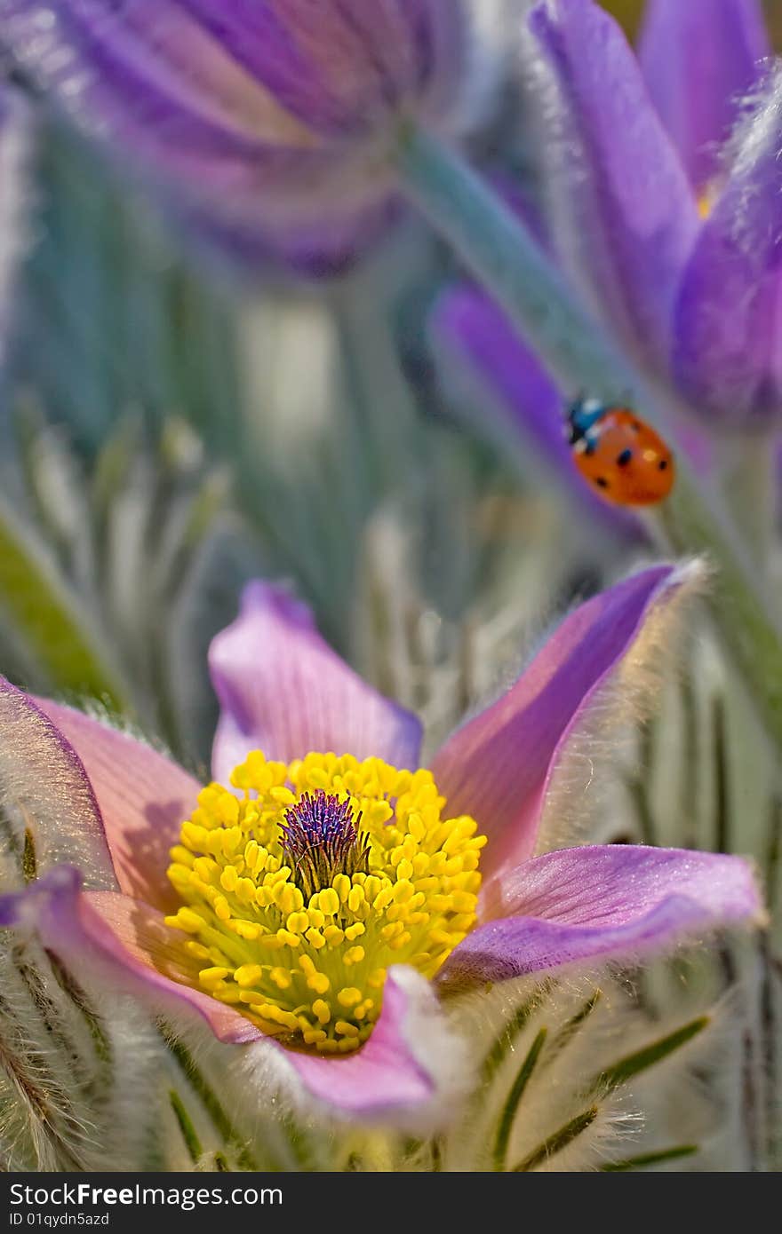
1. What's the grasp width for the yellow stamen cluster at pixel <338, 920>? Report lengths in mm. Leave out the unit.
19
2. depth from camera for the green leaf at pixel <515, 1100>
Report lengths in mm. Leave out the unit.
128
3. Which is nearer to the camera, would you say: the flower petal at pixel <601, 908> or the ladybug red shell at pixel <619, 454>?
flower petal
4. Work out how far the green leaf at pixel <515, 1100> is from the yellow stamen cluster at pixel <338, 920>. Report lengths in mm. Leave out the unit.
15
